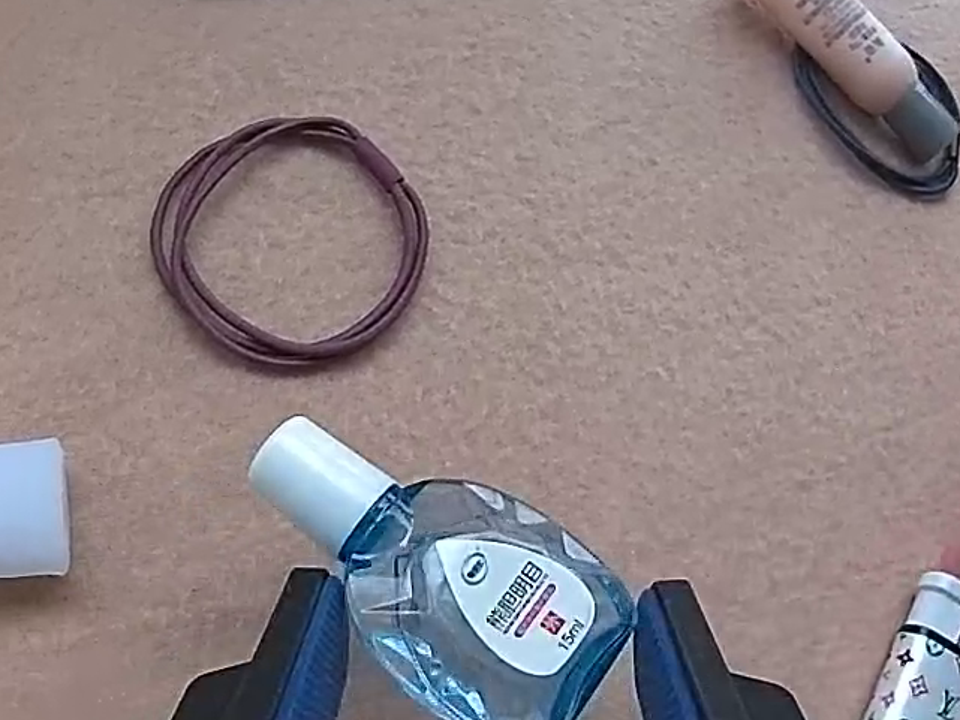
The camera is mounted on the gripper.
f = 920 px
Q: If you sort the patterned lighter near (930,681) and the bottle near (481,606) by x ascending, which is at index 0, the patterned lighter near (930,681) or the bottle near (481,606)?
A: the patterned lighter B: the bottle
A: B
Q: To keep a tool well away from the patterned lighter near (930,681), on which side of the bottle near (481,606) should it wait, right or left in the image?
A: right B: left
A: B
